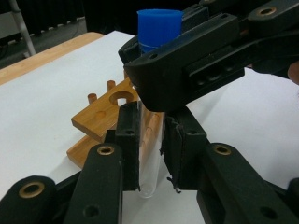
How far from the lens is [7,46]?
71.02 inches

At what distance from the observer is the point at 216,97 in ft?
1.087

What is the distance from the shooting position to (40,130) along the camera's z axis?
0.872 feet

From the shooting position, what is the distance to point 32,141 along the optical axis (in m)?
0.251

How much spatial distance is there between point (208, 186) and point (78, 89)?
0.307m

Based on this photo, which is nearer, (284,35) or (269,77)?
(284,35)

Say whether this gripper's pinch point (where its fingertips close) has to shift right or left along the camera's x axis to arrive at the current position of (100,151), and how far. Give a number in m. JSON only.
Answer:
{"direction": "left", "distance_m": 0.017}

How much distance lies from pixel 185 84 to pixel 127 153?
0.113 ft

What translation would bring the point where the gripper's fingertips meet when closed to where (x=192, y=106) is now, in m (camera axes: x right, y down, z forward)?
(0.063, -0.015, 0.199)

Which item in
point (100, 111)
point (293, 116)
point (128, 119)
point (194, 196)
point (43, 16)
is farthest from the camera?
point (43, 16)

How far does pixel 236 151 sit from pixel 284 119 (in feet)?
0.905

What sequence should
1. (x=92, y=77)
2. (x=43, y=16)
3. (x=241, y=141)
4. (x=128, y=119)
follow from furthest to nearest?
1. (x=43, y=16)
2. (x=92, y=77)
3. (x=241, y=141)
4. (x=128, y=119)

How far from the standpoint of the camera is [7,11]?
1692mm

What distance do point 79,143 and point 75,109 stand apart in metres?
0.083

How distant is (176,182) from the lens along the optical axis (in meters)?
0.085

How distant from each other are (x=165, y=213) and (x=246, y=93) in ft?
0.786

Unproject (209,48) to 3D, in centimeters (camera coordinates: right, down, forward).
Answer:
(2.1, -2.2, 7.2)

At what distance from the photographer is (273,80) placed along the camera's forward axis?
37.2 centimetres

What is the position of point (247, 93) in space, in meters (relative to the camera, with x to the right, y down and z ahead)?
(0.157, -0.030, 0.342)

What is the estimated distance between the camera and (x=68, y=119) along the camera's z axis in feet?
0.929

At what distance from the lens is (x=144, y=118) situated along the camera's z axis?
3.34 inches

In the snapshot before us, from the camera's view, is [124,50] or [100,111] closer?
[124,50]

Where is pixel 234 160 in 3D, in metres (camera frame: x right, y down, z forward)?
(0.028, 0.016, 0.069)

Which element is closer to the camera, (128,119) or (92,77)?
(128,119)

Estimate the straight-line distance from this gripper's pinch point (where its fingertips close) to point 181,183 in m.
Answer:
0.039

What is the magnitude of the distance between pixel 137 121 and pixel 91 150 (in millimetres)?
25

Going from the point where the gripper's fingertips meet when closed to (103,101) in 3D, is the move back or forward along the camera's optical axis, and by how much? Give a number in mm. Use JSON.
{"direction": "forward", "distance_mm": 69}
